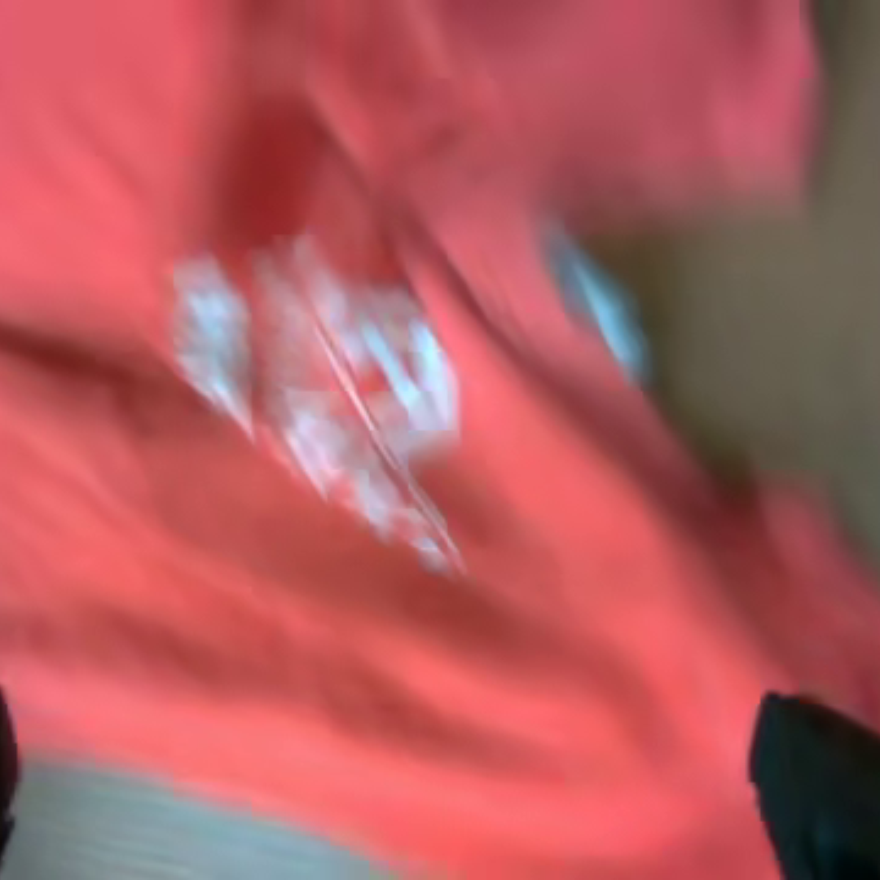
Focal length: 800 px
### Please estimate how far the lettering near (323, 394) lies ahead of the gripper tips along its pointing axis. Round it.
16cm.

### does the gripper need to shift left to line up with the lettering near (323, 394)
Yes.

